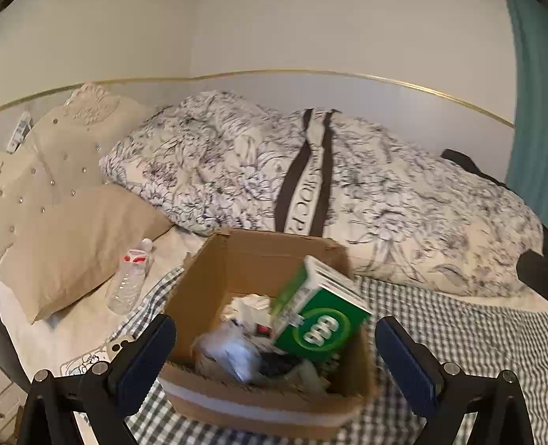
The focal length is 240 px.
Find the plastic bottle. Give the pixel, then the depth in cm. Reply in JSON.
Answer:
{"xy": [130, 277], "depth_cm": 44.4}

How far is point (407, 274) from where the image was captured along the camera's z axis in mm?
467

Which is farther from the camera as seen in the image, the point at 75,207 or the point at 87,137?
the point at 87,137

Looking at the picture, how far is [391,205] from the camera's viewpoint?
52.7cm

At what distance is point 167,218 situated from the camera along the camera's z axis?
0.648 meters

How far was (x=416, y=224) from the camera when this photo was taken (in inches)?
19.56

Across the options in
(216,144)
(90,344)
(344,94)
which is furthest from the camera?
(344,94)

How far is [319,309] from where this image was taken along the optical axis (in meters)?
0.220

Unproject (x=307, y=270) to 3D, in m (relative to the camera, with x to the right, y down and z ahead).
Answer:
(0.035, 0.051, 0.252)

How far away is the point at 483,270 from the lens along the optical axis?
17.15 inches

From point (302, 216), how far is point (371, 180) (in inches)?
8.17

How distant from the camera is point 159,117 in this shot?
842mm

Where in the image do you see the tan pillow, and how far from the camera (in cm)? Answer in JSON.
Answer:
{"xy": [75, 246], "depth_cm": 40.5}

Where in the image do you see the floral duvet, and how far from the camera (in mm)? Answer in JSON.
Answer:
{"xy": [324, 182], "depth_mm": 577}

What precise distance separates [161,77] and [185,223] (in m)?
1.202

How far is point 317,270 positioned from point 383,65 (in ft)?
4.028

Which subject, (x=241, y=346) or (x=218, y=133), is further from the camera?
(x=218, y=133)

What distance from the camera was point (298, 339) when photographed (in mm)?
230

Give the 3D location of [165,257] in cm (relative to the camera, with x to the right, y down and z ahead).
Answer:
(-26.8, 8.2, 55.6)

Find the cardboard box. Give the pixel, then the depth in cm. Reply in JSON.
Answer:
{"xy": [252, 405], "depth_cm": 16.9}

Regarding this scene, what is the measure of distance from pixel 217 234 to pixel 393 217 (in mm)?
389
